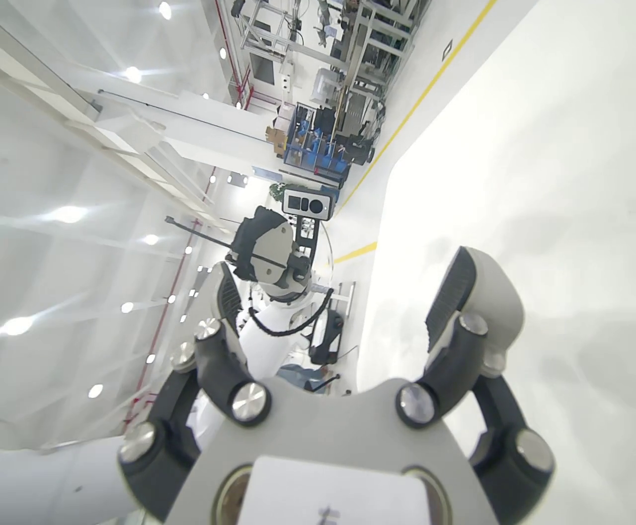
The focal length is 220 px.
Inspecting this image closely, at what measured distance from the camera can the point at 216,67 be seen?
5.553 meters

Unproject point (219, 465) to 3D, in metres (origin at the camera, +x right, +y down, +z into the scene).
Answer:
(-0.026, 0.048, 0.048)

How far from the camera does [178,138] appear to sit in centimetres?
446.5

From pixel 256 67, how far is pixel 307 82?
1922 mm

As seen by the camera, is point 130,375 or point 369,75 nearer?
point 369,75

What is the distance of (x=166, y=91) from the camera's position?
4579mm

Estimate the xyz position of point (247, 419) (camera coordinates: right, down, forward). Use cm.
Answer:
(-2.2, 4.2, 5.4)

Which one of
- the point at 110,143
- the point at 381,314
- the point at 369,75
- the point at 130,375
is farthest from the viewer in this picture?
the point at 130,375

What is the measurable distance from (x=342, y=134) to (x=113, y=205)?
14.973 ft

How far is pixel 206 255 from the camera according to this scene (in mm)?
6733

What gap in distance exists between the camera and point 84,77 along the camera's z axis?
3.522 meters

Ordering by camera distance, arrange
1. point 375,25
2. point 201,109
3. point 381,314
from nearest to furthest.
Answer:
point 381,314, point 375,25, point 201,109

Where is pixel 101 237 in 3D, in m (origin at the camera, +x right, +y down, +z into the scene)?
(-4.403, -0.140, 4.149)

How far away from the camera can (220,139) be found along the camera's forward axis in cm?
465.7

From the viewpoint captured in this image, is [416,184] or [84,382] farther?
[84,382]

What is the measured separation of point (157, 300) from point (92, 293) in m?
1.690

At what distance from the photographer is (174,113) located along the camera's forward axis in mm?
4448

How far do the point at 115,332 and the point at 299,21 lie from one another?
675.9cm

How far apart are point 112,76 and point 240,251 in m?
5.919

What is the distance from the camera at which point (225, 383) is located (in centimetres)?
6.6

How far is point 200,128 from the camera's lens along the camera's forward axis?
14.995 ft

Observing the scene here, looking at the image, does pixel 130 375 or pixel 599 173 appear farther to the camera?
pixel 130 375

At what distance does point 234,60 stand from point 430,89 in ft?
19.890
